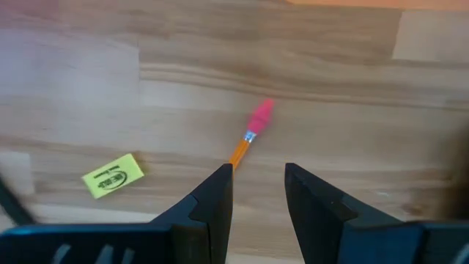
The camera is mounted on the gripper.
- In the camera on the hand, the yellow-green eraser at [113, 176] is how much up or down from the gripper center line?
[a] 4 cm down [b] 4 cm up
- a
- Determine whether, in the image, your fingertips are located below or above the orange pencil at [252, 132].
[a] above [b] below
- b
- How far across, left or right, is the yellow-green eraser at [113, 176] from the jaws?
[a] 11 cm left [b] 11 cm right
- a
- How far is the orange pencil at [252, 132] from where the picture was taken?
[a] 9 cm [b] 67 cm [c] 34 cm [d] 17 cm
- d
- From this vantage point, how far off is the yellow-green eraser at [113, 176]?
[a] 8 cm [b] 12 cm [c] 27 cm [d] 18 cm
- d
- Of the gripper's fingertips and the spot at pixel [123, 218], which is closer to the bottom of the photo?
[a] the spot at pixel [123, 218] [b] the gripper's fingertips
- a
